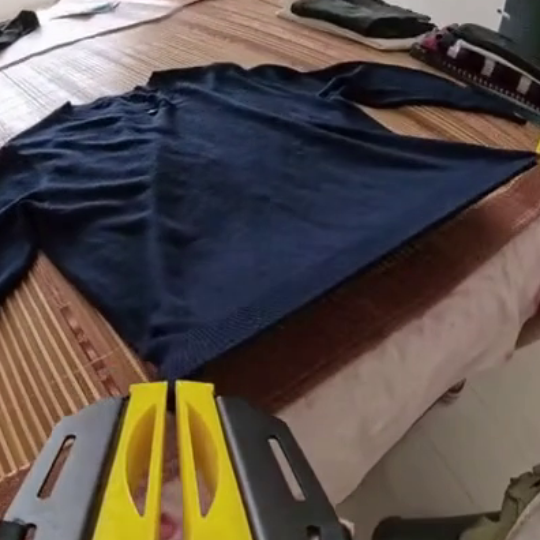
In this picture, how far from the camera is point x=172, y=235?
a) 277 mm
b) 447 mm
b

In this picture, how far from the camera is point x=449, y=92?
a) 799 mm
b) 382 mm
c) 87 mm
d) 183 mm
a

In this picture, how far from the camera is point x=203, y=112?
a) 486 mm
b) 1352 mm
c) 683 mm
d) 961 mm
c

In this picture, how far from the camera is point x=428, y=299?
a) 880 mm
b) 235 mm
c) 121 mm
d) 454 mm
d

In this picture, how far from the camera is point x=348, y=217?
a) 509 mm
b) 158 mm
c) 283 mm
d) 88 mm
a

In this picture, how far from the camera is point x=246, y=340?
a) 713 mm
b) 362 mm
b

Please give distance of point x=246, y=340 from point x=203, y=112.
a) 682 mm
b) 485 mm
b

